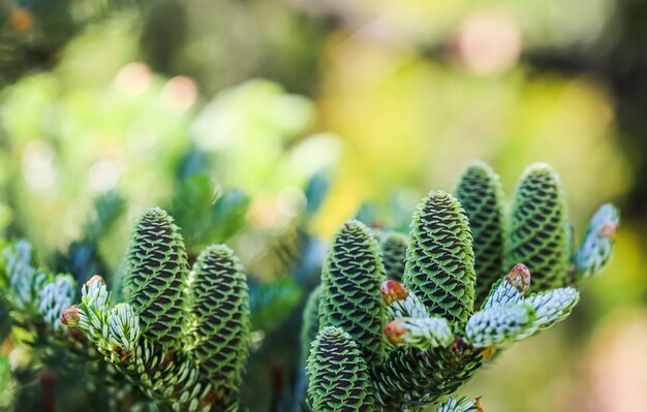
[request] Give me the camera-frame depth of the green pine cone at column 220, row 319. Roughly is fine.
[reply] 41 cm or so.
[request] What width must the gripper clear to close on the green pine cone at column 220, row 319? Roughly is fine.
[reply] 2 cm or so.
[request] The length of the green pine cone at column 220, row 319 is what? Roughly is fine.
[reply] Looks like 6 cm.
